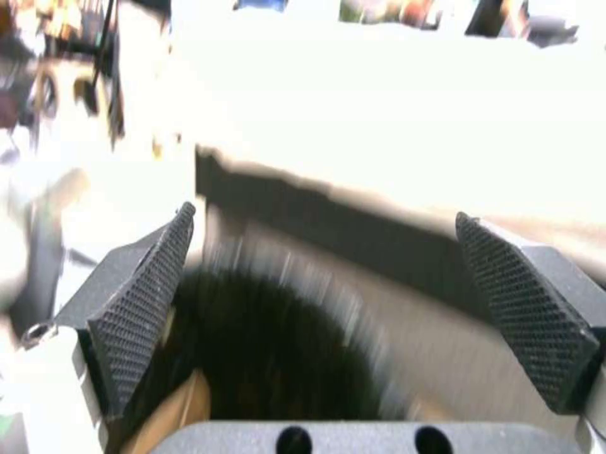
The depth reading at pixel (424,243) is 51 centimetres.
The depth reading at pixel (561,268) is 8 centimetres.
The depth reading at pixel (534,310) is 8 centimetres.
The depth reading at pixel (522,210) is 40 centimetres.
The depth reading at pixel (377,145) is 48 centimetres.
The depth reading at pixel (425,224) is 49 centimetres.
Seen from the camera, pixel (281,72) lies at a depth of 53 centimetres.
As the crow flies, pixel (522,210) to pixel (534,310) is 39 centimetres.
